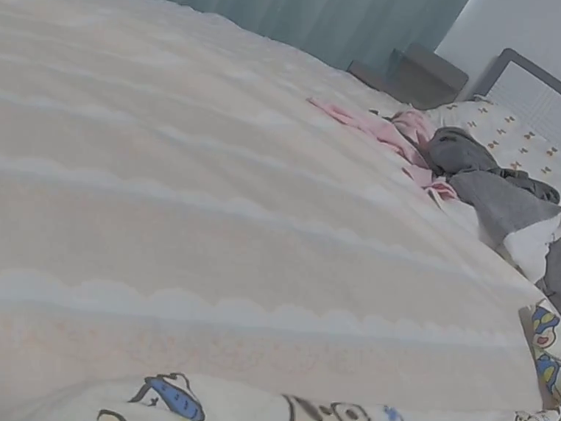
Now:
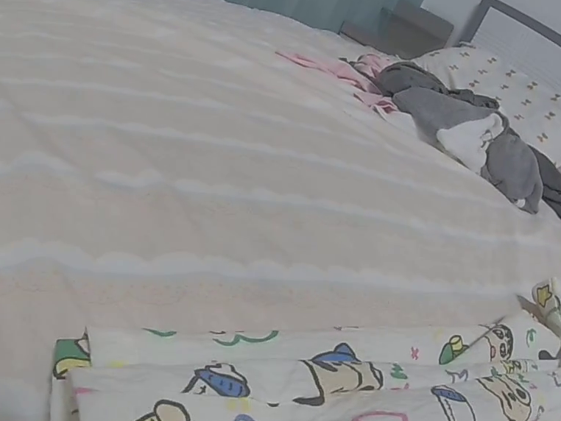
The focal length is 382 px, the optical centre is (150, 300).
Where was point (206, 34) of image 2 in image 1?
[222, 66]
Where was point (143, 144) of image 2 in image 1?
[116, 371]
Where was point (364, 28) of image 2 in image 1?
[373, 69]
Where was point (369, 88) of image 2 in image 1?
[416, 160]
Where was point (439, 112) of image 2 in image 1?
[508, 209]
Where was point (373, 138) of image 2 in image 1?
[448, 255]
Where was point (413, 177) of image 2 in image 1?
[499, 324]
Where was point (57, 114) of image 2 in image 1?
out of view
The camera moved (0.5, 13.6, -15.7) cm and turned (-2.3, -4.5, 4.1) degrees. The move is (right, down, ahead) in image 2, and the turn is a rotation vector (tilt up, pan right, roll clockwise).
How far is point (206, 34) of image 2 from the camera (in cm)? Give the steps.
Match in image 1: (222, 66)
Lens distortion: too large to triangulate
Estimated depth ≈ 55.4 cm
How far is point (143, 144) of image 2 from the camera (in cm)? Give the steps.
Match in image 1: (116, 371)
Lens distortion: too large to triangulate
Estimated depth ≈ 27.8 cm
